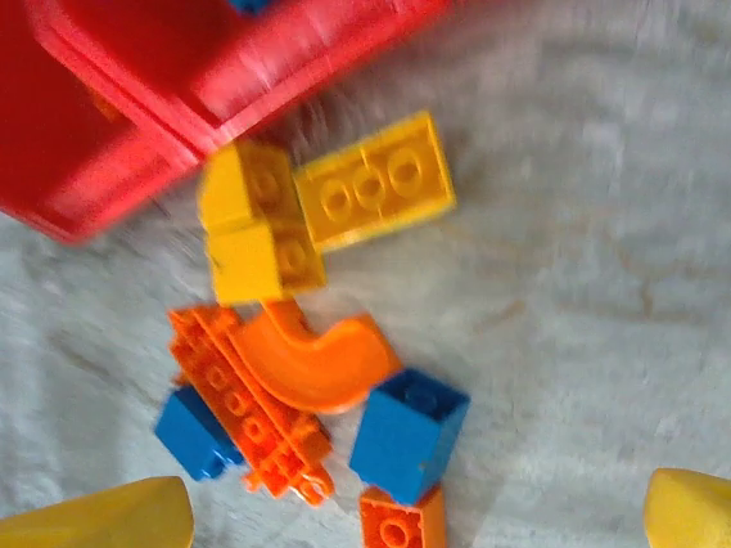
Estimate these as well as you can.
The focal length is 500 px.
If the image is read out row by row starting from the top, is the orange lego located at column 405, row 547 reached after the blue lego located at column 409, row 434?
yes
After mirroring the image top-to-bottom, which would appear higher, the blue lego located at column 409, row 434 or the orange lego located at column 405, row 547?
the orange lego
